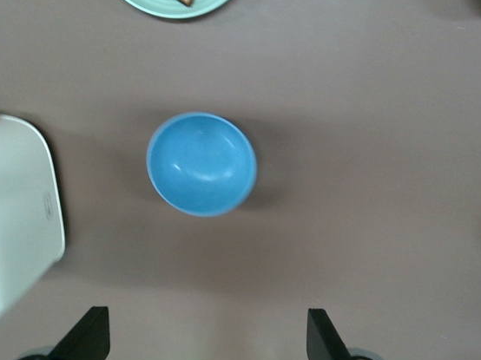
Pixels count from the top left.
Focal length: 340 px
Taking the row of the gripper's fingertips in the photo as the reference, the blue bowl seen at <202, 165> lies above it.
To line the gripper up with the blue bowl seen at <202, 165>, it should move 1 inch left and 3 inches up.
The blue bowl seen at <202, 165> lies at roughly 18 inches from the camera.
